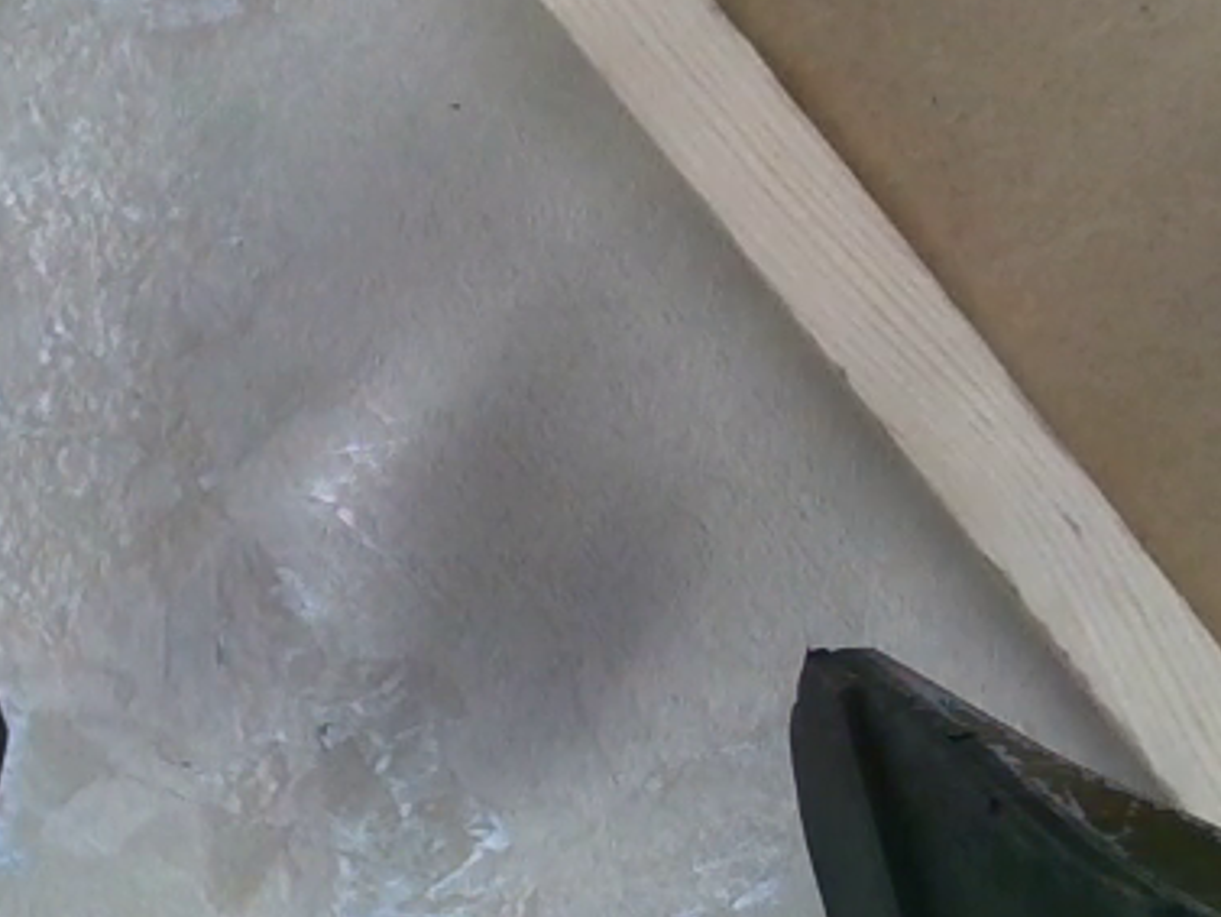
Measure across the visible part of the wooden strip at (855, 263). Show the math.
Physical size ≈ 1.4 cm
Edges: (794, 313), (896, 232)
Size in the image = sqrt((896 - 794)^2 + (313 - 232)^2) = 130 px
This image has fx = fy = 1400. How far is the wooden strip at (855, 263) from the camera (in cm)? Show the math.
Depth = focal length * physical size / size in the image = 1400 * 1.4 / 130 = 15.1 cm
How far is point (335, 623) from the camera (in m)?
0.188
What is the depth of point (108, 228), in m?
0.180
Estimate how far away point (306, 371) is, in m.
0.181
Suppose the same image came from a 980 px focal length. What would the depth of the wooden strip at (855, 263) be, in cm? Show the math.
Depth = focal length * physical size / size in the image = 980 * 1.4 / 130 = 10.6 cm
